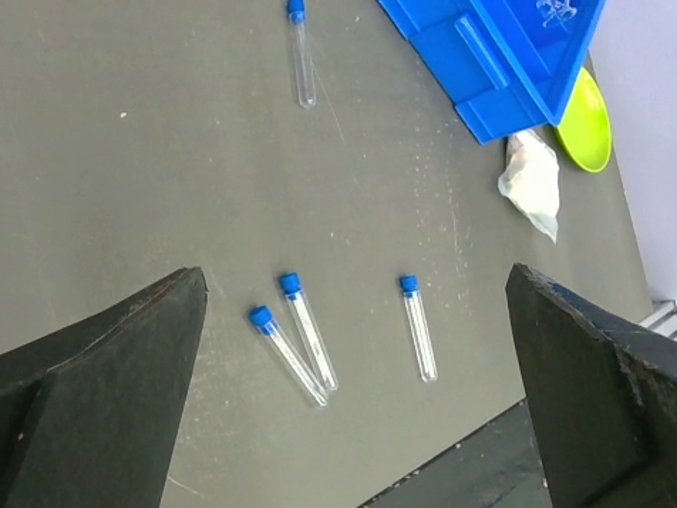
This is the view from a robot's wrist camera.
Suppose the blue-capped test tube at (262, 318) was the goal and the gripper had been traveling to the right as the camera sees it. Has it stopped short or overshot? Answer: overshot
If the gripper shifted slightly right, as seen from its camera, would its distance to the blue-capped test tube become larger or smaller? Answer: larger
